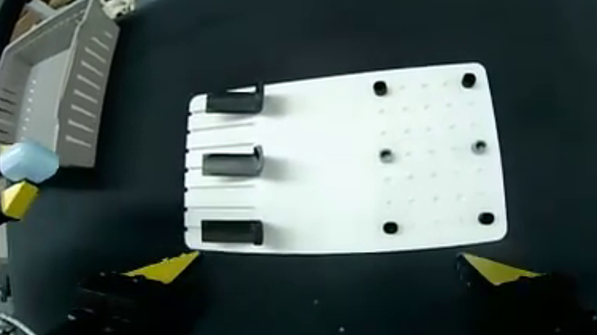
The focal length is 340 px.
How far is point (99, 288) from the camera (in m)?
0.061
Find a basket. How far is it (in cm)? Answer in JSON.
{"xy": [48, 78], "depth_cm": 44.4}
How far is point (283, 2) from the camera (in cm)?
35.5
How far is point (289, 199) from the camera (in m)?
0.290
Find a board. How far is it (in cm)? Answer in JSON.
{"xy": [421, 197], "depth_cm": 26.8}
